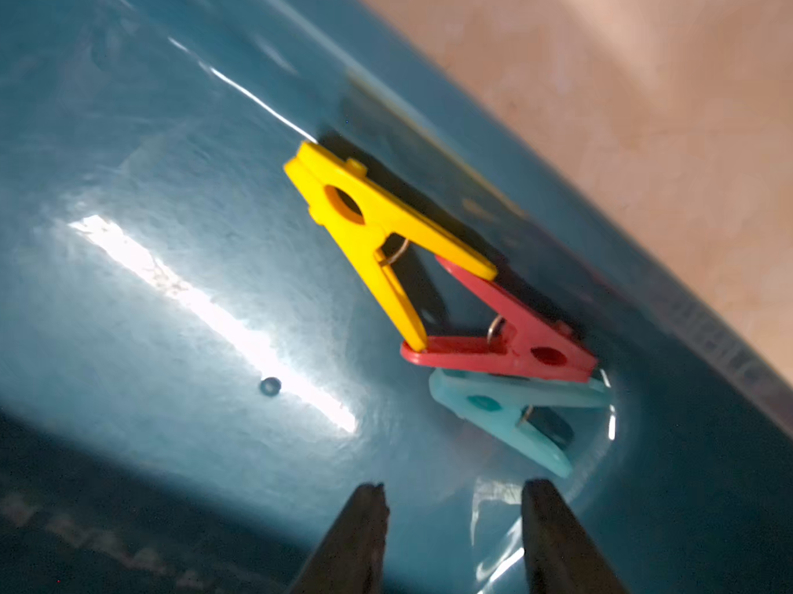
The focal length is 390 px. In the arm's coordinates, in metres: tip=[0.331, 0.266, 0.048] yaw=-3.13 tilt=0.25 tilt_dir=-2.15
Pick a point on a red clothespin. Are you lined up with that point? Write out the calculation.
Red clothespin: at (532, 349)
Going straight down, the gripper lands at: (434, 430)
Gap right in the picture ≈ 0.027 m
Gap up in the picture ≈ 0.030 m
Picture right, in the arm's axes = (cos(yaw), sin(yaw)) = (cos(-3.13), sin(-3.13)) = (-1.000, -0.012)
Picture up, in the arm's axes = (-sin(yaw), cos(yaw)) = (0.012, -1.000)
Move = gap right * picture right + gap up * picture up = 0.027 * (-1.000, -0.012) + 0.030 * (0.012, -1.000) = (-0.027, -0.030) m
Goal = tip + move = (0.331, 0.266) + (-0.027, -0.030) = (0.304, 0.236) m
Length of the move = sqrt((-0.027)^2 + (-0.030)^2) = 0.040 m
Lined up (within 0.02 m)? 0.040 >= 0.02, so no
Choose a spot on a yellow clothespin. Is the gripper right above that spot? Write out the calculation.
Yellow clothespin: at (362, 226)
Going straight down, the gripper lands at: (434, 430)
Gap right in the picture ≈ -0.019 m
Gap up in the picture ≈ 0.063 m
Picture right, in the arm's axes = (cos(yaw), sin(yaw)) = (cos(-3.13), sin(-3.13)) = (-1.000, -0.012)
Picture up, in the arm's axes = (-sin(yaw), cos(yaw)) = (0.012, -1.000)
Move = gap right * picture right + gap up * picture up = -0.019 * (-1.000, -0.012) + 0.063 * (0.012, -1.000) = (0.020, -0.063) m
Goal = tip + move = (0.331, 0.266) + (0.020, -0.063) = (0.351, 0.203) m
Length of the move = sqrt(0.020^2 + (-0.063)^2) = 0.066 m
Lined up (within 0.02 m)? 0.066 >= 0.02, so no
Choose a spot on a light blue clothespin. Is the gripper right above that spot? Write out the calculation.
Light blue clothespin: at (493, 402)
Going straight down, the gripper lands at: (434, 430)
Gap right in the picture ≈ 0.018 m
Gap up in the picture ≈ 0.011 m
Picture right, in the arm's axes = (cos(yaw), sin(yaw)) = (cos(-3.13), sin(-3.13)) = (-1.000, -0.012)
Picture up, in the arm's axes = (-sin(yaw), cos(yaw)) = (0.012, -1.000)
Move = gap right * picture right + gap up * picture up = 0.018 * (-1.000, -0.012) + 0.011 * (0.012, -1.000) = (-0.018, -0.011) m
Goal = tip + move = (0.331, 0.266) + (-0.018, -0.011) = (0.313, 0.255) m
Length of the move = sqrt((-0.018)^2 + (-0.011)^2) = 0.021 m
Lined up (within 0.02 m)? 0.021 >= 0.02, so no
